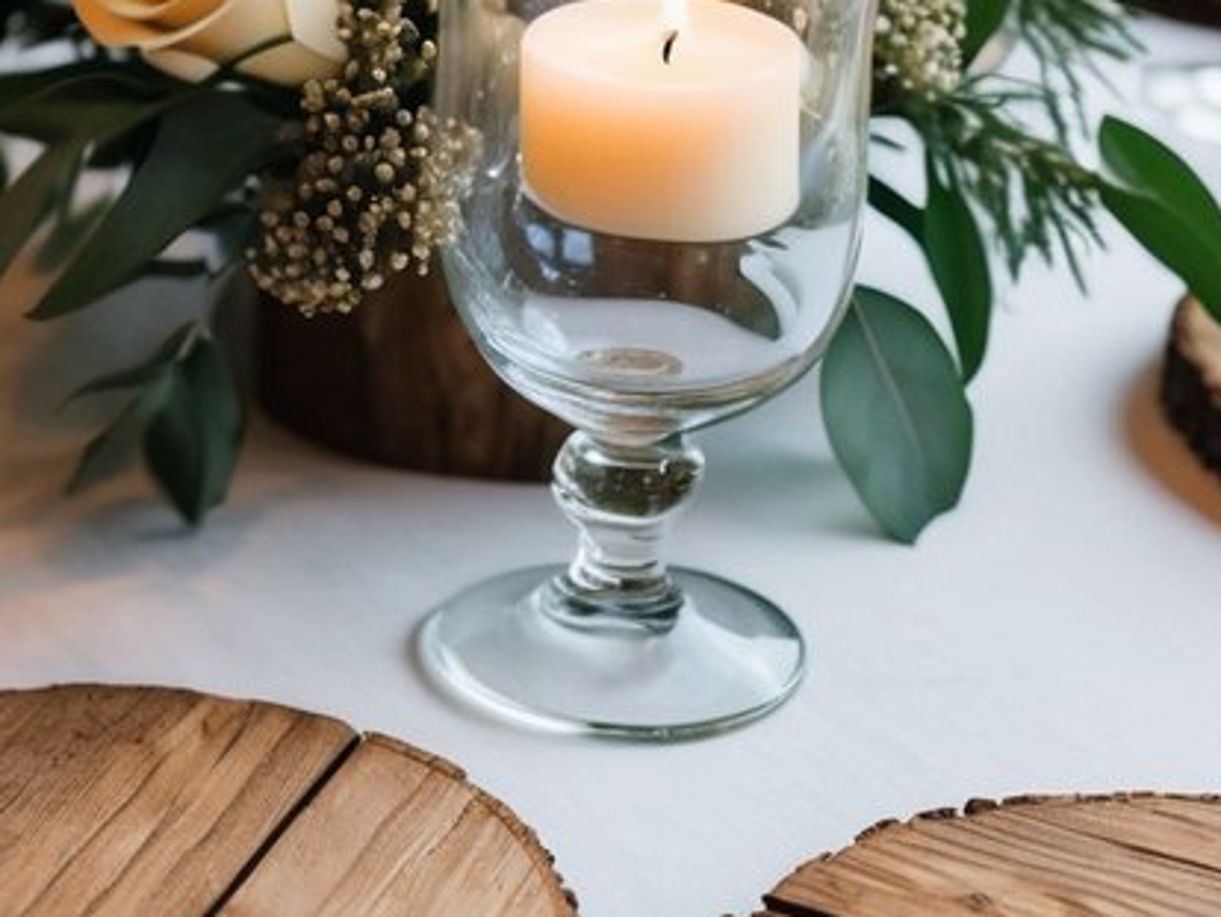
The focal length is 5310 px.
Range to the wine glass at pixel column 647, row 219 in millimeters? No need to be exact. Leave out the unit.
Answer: 914
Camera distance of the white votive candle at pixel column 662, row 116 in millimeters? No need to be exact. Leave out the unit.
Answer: 908
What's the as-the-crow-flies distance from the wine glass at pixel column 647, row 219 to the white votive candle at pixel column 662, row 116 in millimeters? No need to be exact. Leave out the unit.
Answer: 19
